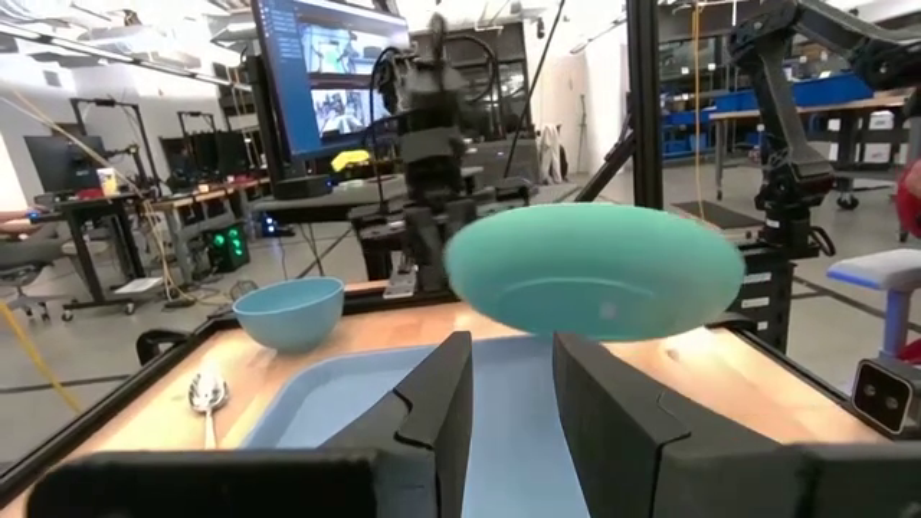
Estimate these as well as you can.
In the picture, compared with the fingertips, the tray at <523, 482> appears lower.
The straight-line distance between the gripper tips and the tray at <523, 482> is 11.3 inches.
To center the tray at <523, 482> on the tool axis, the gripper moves 1.3 inches right and 8.7 inches down.
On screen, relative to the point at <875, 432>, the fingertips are higher.
